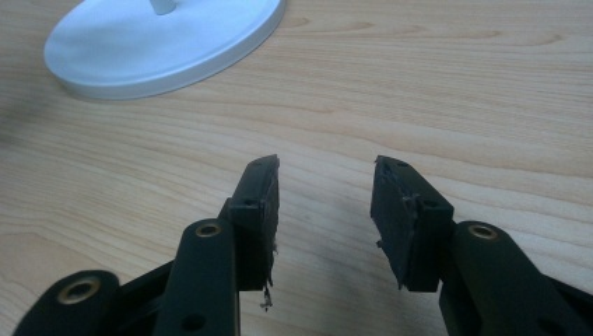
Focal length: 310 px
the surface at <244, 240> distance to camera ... 7.5 cm.
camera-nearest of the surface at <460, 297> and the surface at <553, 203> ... The surface at <460, 297>.
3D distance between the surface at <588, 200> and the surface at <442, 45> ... 12.2 cm.
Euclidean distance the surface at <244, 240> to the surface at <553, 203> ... 13.3 cm.
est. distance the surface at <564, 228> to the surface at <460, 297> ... 9.6 cm.
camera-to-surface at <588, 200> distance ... 12.7 cm.
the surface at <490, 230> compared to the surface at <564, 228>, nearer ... The surface at <490, 230>.
